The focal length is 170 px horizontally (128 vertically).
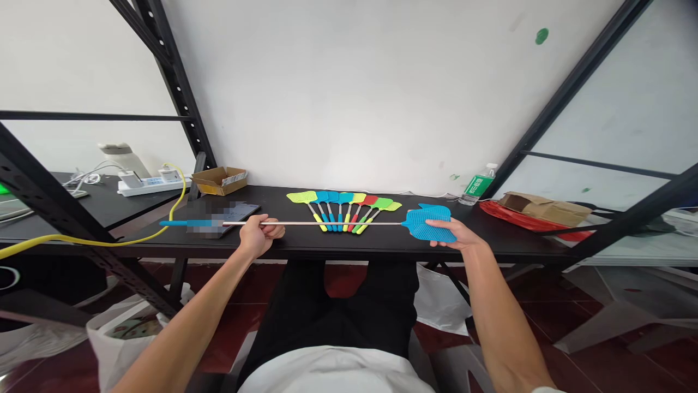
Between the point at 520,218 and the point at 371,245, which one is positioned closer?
the point at 371,245

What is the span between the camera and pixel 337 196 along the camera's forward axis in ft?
2.180

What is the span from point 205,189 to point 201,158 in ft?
0.479

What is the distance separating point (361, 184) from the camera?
0.744 metres

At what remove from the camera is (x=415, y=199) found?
736 millimetres

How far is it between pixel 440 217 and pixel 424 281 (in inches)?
39.18

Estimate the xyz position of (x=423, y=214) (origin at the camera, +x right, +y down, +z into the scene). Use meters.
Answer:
(0.162, 0.052, 0.397)

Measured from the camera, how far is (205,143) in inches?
23.33

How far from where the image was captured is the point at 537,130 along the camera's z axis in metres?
0.604

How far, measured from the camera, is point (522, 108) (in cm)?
57.8

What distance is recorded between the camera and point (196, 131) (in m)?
0.571

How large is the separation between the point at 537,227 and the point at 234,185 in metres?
1.041

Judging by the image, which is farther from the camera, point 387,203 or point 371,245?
point 387,203

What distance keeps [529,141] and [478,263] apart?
65.7 centimetres

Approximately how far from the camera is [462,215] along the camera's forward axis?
0.731 metres

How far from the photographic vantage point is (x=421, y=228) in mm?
380

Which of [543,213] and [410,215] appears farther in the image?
[543,213]

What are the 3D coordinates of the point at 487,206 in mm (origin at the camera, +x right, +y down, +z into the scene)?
(529, 49, 678)

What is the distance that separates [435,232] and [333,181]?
1.572 ft

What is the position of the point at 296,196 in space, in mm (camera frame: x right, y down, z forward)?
(-204, -4, 631)

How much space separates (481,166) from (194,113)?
1051 mm
